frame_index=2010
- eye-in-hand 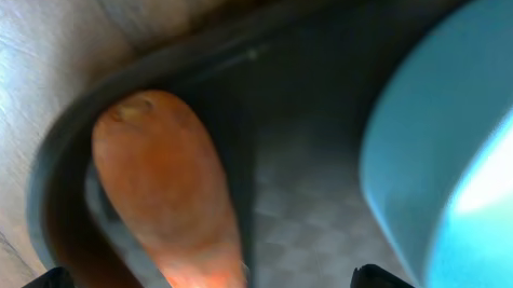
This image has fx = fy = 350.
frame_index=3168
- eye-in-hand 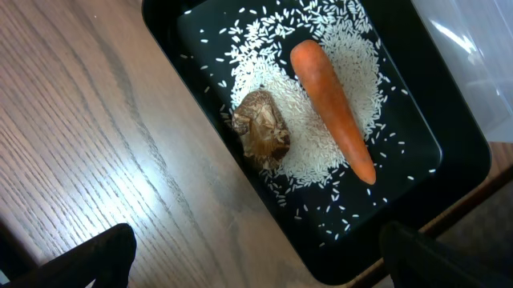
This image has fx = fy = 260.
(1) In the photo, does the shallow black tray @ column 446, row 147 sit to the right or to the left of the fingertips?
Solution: Right.
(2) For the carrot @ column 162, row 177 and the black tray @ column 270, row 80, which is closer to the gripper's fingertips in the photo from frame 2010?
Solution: The carrot.
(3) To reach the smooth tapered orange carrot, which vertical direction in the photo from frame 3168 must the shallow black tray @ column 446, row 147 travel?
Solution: Up.
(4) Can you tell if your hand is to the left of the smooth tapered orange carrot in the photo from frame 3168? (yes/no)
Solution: Yes.
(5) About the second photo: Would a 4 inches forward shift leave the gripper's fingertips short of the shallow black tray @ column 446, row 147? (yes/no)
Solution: Yes.
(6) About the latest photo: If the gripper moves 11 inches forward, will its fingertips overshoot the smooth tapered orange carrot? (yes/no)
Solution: Yes.
